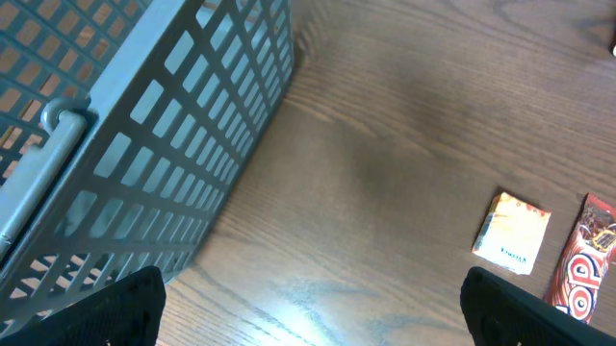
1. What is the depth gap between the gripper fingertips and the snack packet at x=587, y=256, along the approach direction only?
Roughly 0.182 m ahead of the tips.
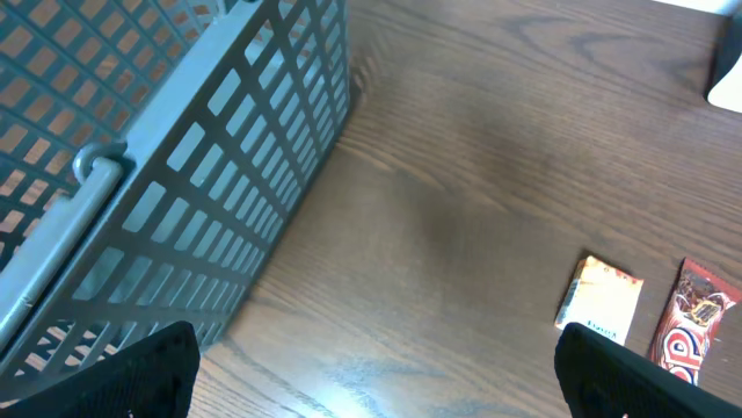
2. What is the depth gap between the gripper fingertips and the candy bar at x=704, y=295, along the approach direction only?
Roughly 0.209 m ahead of the tips.
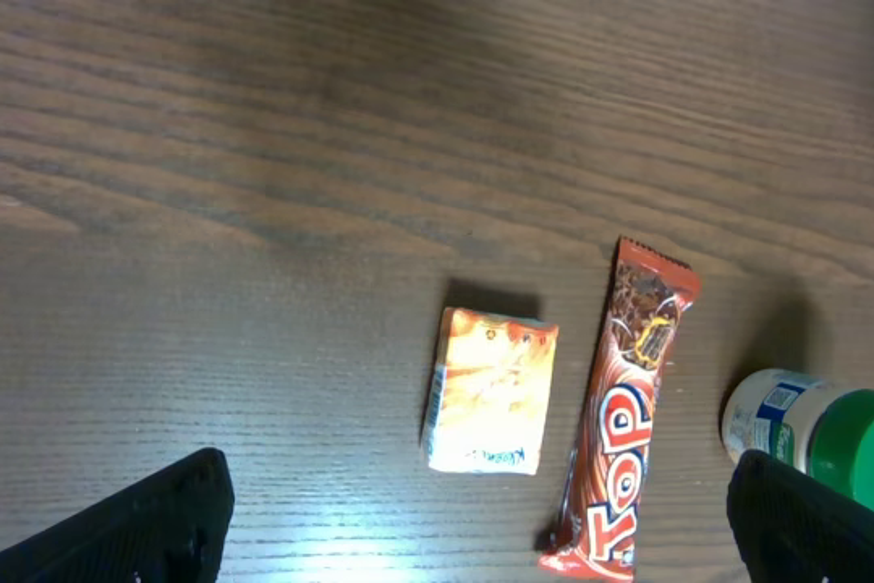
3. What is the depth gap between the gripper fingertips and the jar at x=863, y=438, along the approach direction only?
Roughly 0.111 m ahead of the tips.
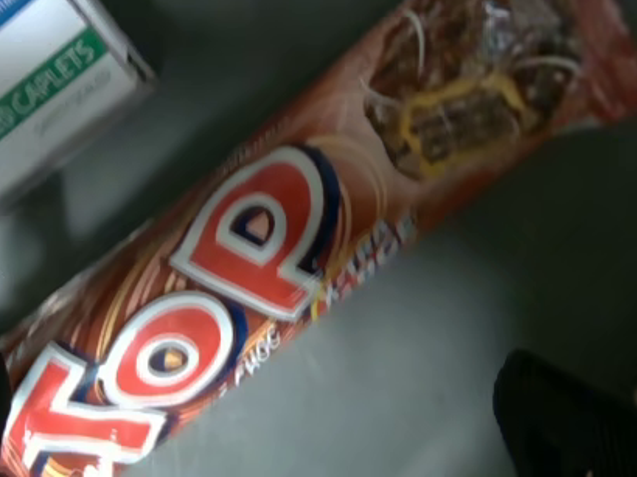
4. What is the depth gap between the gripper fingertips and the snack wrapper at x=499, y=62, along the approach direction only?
Roughly 0.032 m ahead of the tips.
